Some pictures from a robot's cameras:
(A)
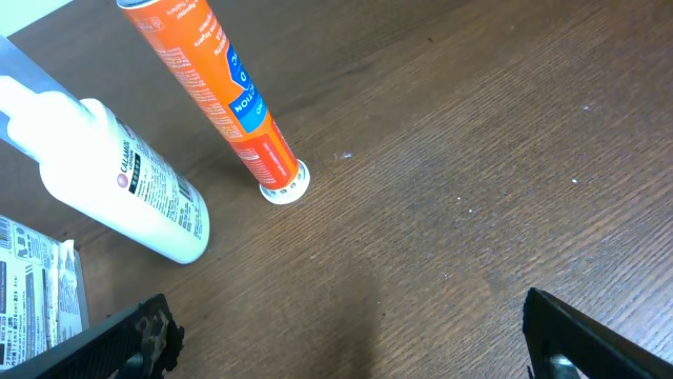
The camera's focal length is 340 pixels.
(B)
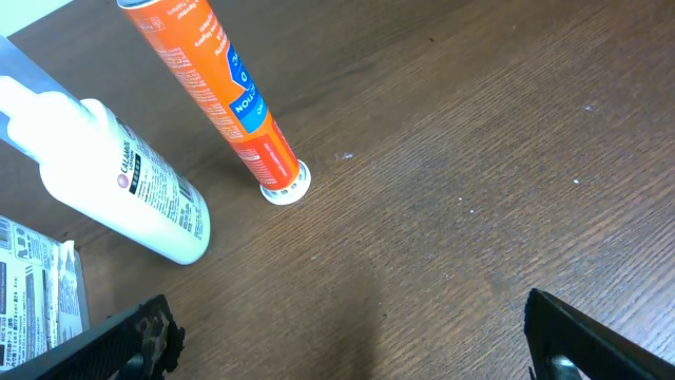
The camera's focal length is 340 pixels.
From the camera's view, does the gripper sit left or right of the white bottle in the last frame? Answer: right
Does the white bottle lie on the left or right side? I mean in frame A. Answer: left
